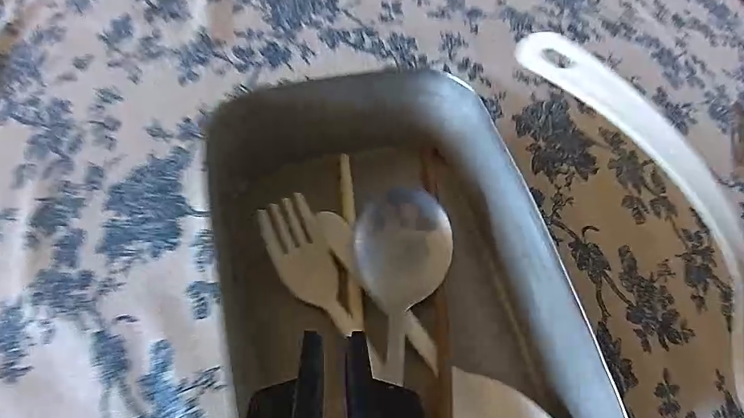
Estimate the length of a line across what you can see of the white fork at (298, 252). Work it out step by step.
Real size ≈ 5.7 cm
Opposite edges: (275, 203), (332, 322)
Size in pixels = √((332 − 275)² + (322 − 203)²) = 132 px
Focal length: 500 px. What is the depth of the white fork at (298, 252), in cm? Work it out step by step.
Distance = focal length × real size ÷ size in pixels = 500 × 5.7 ÷ 132 = 21.6 cm
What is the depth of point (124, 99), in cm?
29.3
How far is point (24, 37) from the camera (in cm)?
34.6
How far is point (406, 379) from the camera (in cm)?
19.2
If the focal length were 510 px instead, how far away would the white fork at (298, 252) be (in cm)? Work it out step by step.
Distance = focal length × real size ÷ size in pixels = 510 × 5.7 ÷ 132 = 22.0 cm
